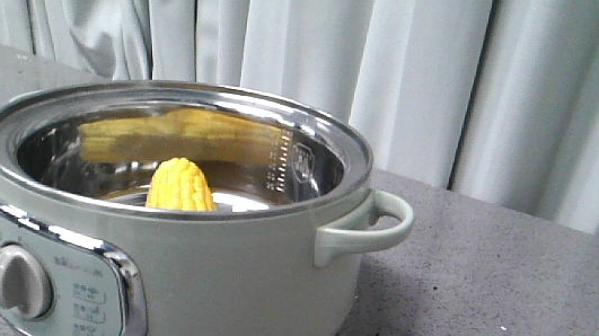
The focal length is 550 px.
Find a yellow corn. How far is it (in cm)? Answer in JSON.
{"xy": [181, 184], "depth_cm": 39.3}
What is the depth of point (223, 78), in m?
0.813
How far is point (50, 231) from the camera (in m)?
0.268
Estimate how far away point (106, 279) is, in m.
0.266
